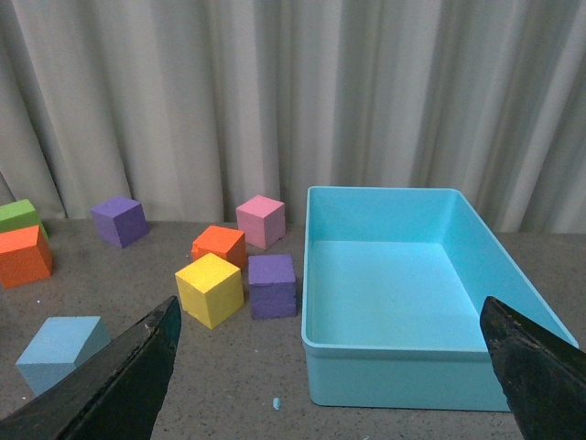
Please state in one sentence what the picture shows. The picture shows an open container and several colored blocks on a dark, speckled surface, with a pale curtain behind them and dark gripper fingers in the foreground.
What is the two-direction offset between the gripper axis and the smooth block @ (59, 352)? Answer in a sentence. Depth aside, aligning with the smooth block @ (59, 352) needs a move of 23.6 cm left and 21.4 cm down.
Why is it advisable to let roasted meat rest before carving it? Resting allows the juices to redistribute, so that the meat loses less moisture when it is cut.
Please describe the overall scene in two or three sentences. Blocks of various colors are scattered on a dark, speckled surface to the left of an empty, open-topped bin. A pale gray curtain hangs in folds across the background. Two dark gripper fingers extend into view from the lower left and lower right.
Along the approach axis only, how far from the fingertips to the smooth block @ (59, 352)? Answer in a sentence. The forward offset of the smooth block @ (59, 352) from the gripper's fingertips along the approach axis is 16.5 cm.
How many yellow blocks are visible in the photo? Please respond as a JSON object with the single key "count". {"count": 1}
